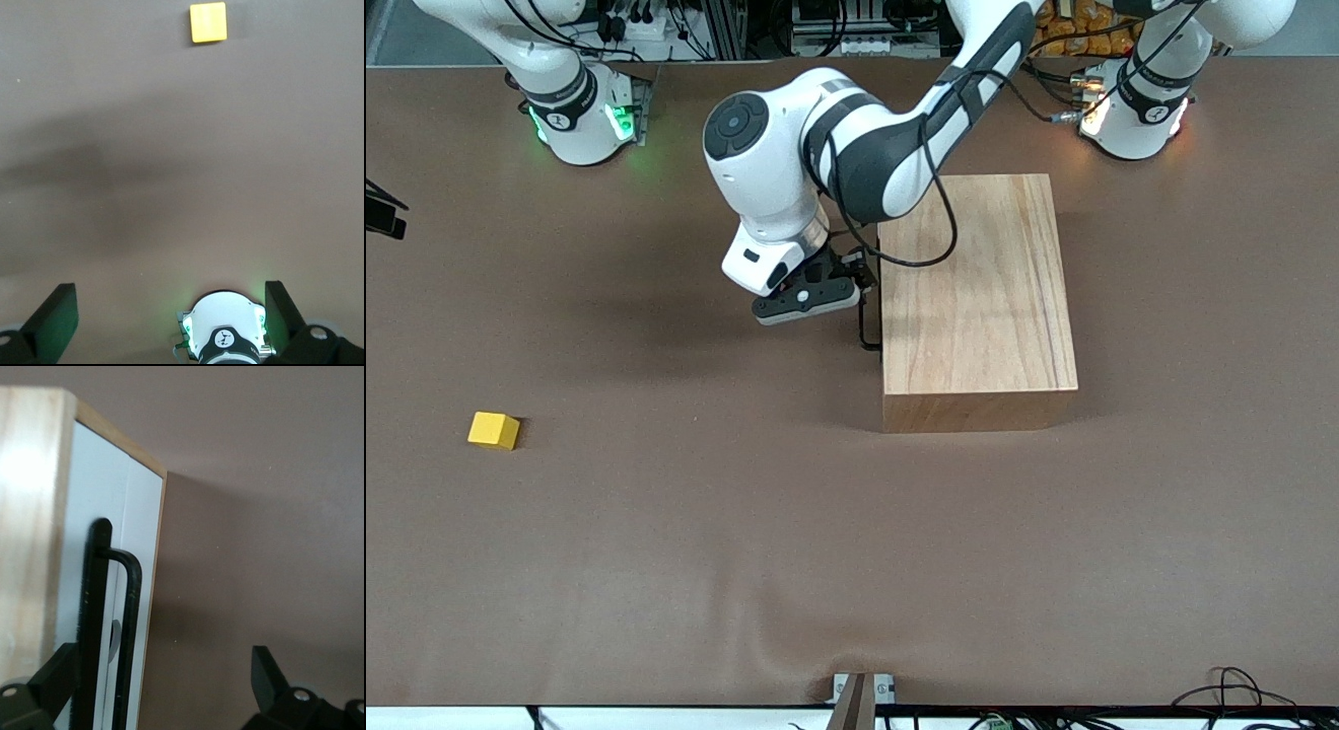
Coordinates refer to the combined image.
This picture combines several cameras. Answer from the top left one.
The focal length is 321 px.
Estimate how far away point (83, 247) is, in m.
0.66
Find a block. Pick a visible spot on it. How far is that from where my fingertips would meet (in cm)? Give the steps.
Where the fingertips would meet: pixel (171, 286), depth ≈ 16.4 cm
Block: pixel (207, 22), depth ≈ 46.2 cm
Ahead = object depth - fingertip depth = 46.2 - 16.4 = 29.8 cm
Right of the fingertips ≈ 3.2 cm
Down from the fingertips ≈ -27.5 cm
Straight-line distance = √(ahead² + right² + down²) = √(29.8² + 3.2² + (-27.5)²) = 40.7 cm
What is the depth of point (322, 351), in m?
0.10
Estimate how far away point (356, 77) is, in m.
0.53
